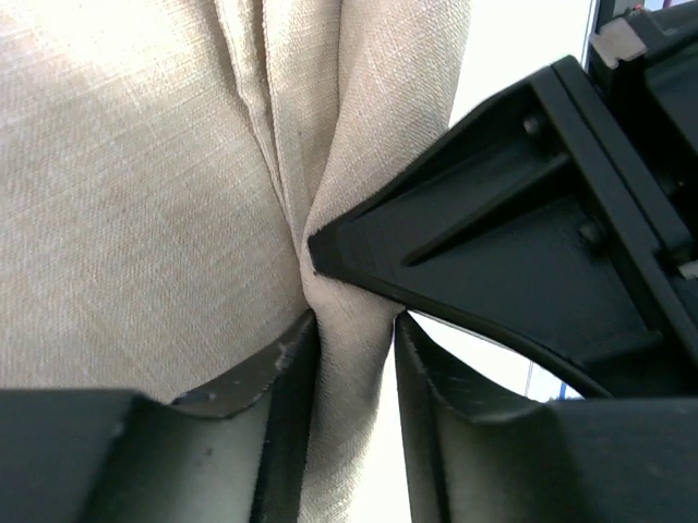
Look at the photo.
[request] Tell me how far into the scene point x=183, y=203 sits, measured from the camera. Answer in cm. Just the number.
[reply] 11.5
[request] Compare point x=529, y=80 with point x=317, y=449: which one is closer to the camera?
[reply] point x=529, y=80
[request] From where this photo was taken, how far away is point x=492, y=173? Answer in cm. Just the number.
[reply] 10.9
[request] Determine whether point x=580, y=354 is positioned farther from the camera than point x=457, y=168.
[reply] No
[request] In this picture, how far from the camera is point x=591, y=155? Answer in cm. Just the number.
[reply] 8.5
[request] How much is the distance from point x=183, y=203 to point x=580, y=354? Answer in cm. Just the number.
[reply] 10.2
